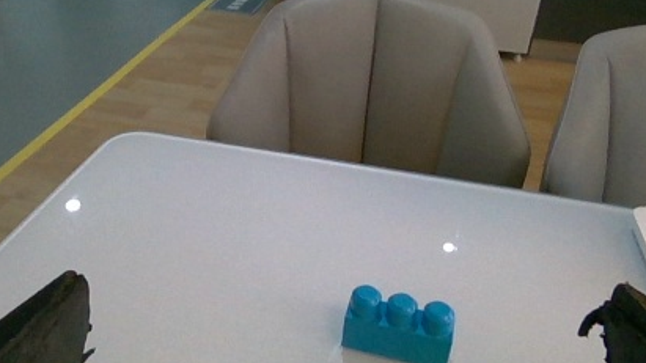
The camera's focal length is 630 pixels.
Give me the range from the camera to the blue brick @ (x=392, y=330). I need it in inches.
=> Somewhere near 21.5 in.
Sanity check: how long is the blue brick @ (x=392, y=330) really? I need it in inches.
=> Around 3.6 in long.
